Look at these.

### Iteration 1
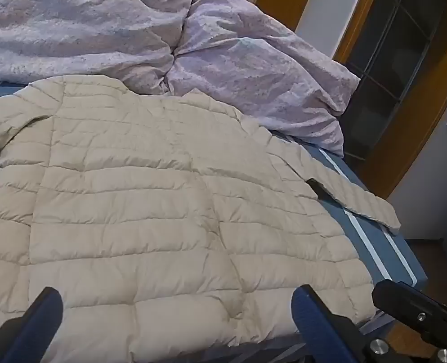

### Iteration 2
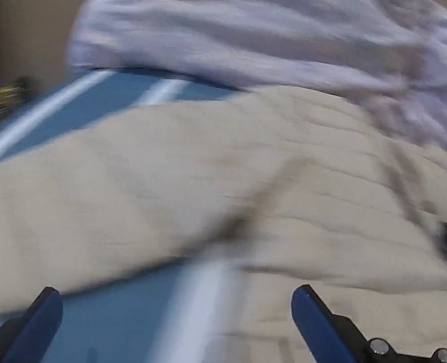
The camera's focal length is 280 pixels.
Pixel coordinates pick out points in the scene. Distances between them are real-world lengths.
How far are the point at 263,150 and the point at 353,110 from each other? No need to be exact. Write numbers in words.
twenty-four centimetres
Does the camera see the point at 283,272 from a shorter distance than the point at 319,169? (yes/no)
yes
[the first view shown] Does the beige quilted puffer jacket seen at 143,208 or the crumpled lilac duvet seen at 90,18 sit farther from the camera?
the crumpled lilac duvet
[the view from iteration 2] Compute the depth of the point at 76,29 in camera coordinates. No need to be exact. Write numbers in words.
forty-one centimetres
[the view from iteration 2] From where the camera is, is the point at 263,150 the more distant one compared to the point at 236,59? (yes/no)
no
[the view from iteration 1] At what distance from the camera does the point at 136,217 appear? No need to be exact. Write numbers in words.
twenty-eight centimetres
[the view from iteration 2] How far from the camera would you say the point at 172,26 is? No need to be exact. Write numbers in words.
forty centimetres
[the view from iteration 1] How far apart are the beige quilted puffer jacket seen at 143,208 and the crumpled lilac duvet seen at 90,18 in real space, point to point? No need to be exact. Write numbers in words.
forty-nine centimetres
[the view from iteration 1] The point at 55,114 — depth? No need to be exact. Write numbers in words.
thirty-nine centimetres
